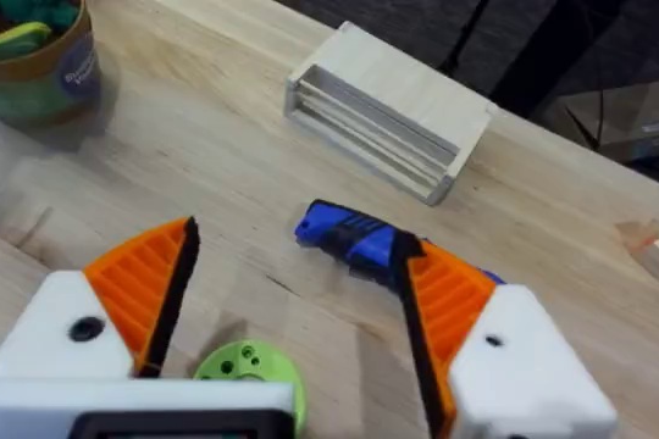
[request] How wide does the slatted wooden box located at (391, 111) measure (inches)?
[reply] Somewhere near 4.6 in.
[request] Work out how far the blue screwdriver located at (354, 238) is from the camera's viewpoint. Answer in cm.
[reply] The blue screwdriver located at (354, 238) sits about 38.1 cm away.
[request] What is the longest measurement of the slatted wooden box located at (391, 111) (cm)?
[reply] It comes to about 18.2 cm.
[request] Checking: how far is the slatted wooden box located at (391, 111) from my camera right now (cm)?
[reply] Roughly 42.8 cm.
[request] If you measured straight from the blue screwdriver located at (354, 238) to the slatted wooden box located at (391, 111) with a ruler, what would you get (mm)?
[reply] I'd say 135 mm.
